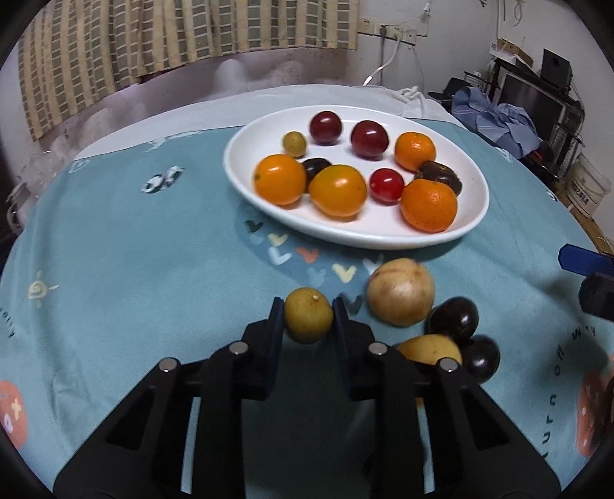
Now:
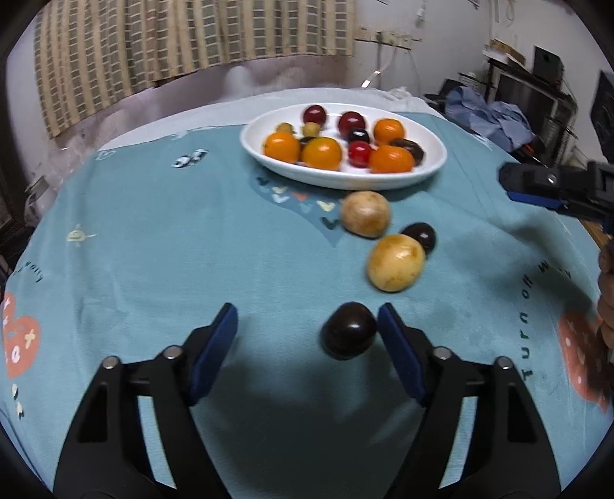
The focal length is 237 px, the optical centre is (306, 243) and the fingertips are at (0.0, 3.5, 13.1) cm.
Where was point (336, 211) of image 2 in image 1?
[358, 282]
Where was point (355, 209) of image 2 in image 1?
[391, 294]
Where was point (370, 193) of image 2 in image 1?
[411, 266]
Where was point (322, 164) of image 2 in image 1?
[339, 207]
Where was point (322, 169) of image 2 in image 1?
[339, 217]
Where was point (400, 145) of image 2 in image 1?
[435, 175]
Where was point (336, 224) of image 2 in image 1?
[360, 305]
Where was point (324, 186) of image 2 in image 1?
[342, 244]
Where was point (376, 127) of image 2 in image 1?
[398, 142]
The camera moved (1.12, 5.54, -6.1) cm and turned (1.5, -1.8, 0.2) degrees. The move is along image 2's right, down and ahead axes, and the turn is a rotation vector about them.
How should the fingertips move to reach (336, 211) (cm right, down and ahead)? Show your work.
Same point in image 1: (358, 282)
Lens distortion: small
Corrected for the turn = (358, 282) rotated by (-1.5, 1.8, -0.2) degrees = (366, 289)
Parallax in y = 289 - 211 = 78 px
Pixels from centre = 289 - 243 = 46 px
Depth = (focal length * move down - pixels from centre * move ahead) / parallax = (237 * 5.54 - 46 * (-6.1)) / 78 = (1312.98 - (-280.6)) / 78 = 1593.58 / 78 = 20.4 cm
Right of the camera = (x - centre x) * depth / focal length = (336 - 306) * 20.4 / 237 = 2.6 cm
Down from the camera = (y - centre y) * depth / focal length = (211 - 243) * 20.4 / 237 = -2.8 cm
From the fingertips = (right, down, depth) - fingertips = (2.6, -2.8, 20.4) - (0.0, 3.5, 13.1) = (2.6, -6.3, 7.3) cm
Would closing now pinch that exact spot? no
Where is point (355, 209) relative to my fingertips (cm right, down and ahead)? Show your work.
Same point in image 1: (391, 294)
Lens distortion: small
Corrected for the turn = (391, 294) rotated by (-1.5, 1.8, -0.2) degrees = (400, 301)
Parallax in y = 301 - 209 = 92 px
Pixels from centre = 301 - 243 = 58 px
Depth = (focal length * move down - pixels from centre * move ahead) / parallax = (237 * 5.54 - 58 * (-6.1)) / 92 = (1312.98 - (-353.8)) / 92 = 1666.78 / 92 = 18.1 cm
Right of the camera = (x - centre x) * depth / focal length = (355 - 306) * 18.1 / 237 = 3.7 cm
Down from the camera = (y - centre y) * depth / focal length = (209 - 243) * 18.1 / 237 = -2.6 cm
From the fingertips = (right, down, depth) - fingertips = (3.7, -2.6, 18.1) - (0.0, 3.5, 13.1) = (3.7, -6.1, 5.0) cm
Would closing now pinch that exact spot? no
